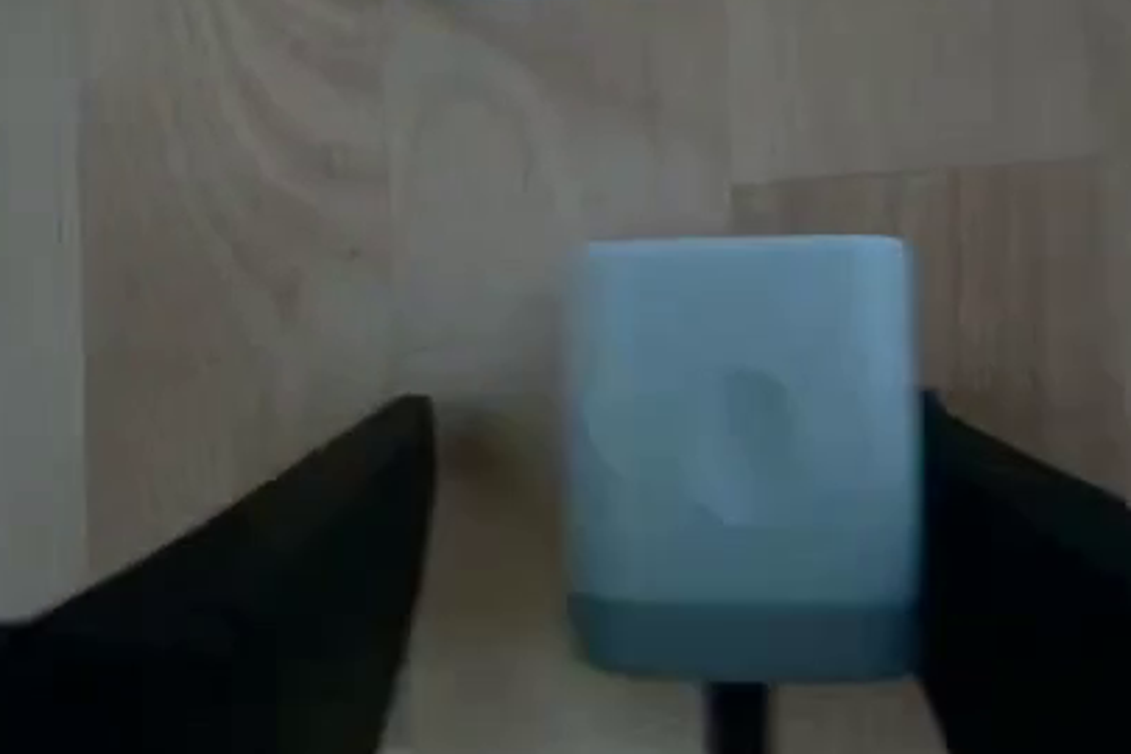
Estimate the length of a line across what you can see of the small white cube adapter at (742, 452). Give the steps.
True span ≈ 4.0 cm
Opposite edges: (742, 238), (742, 679)
Span in pixels = 679 − 238 = 441 px
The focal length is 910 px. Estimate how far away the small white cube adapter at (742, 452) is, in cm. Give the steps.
Distance = focal length × true span / span in pixels = 910 × 4.0 / 441 = 8.3 cm
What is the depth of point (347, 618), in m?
0.07
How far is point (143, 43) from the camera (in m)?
0.12
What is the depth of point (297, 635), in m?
0.06
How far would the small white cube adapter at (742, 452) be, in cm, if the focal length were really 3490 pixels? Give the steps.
Distance = focal length × true span / span in pixels = 3490 × 4.0 / 441 = 31.7 cm
